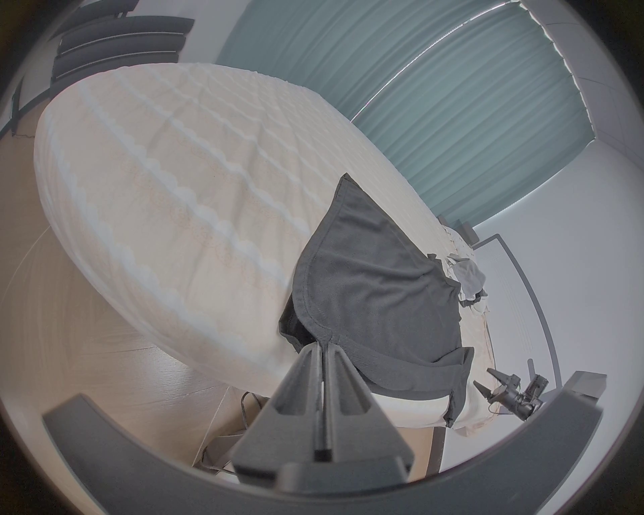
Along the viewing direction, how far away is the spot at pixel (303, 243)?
About 20.7 cm
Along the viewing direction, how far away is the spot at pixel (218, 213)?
About 14.9 cm
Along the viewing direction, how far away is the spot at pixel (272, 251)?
About 17.3 cm
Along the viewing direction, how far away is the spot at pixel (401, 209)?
About 59.8 cm
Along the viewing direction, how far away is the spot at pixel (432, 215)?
About 123.4 cm
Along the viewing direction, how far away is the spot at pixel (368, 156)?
About 71.6 cm
